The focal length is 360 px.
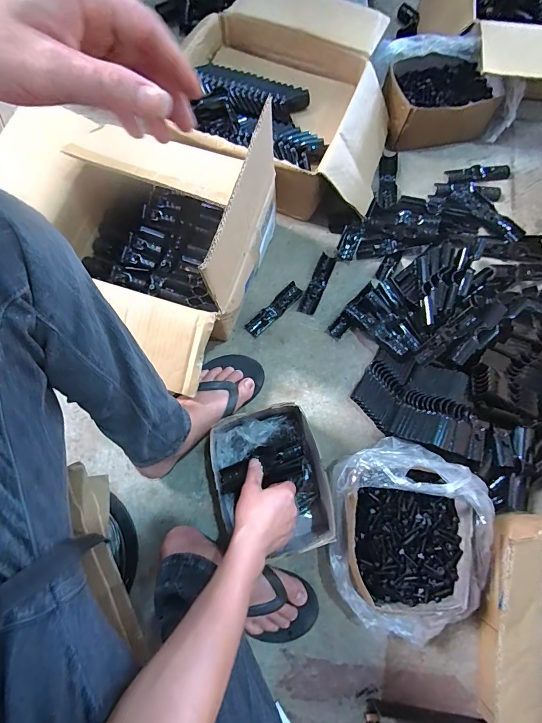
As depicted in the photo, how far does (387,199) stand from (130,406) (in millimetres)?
649

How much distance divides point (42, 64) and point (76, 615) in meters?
0.452

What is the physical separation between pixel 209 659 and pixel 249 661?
10.2 centimetres

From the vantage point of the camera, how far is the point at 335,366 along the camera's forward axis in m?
0.672

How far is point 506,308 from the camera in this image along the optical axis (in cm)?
63.5

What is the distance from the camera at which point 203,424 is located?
57.5 centimetres

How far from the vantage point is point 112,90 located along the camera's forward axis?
0.204m

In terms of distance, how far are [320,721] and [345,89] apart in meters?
1.075

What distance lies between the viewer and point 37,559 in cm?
34.8

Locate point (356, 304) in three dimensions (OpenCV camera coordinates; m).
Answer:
(0.156, -0.105, 0.674)

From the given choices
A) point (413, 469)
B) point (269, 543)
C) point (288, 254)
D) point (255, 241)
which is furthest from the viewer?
point (288, 254)

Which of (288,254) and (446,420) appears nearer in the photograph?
(446,420)

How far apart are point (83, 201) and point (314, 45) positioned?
524 millimetres

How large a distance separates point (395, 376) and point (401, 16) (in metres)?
0.866

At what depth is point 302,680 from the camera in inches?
21.64

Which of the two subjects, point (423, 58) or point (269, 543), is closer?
point (269, 543)

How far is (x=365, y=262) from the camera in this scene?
0.722 metres

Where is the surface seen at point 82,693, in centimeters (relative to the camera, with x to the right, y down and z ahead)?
(-17.1, 30.1, 32.5)

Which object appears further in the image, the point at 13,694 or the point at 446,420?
the point at 446,420

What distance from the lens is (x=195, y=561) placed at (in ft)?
1.596

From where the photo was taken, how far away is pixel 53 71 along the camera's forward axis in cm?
18.8

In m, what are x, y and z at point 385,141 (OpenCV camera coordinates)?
(0.239, -0.457, 0.770)

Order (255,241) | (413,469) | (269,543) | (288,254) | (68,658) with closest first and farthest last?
(68,658) → (269,543) → (413,469) → (255,241) → (288,254)
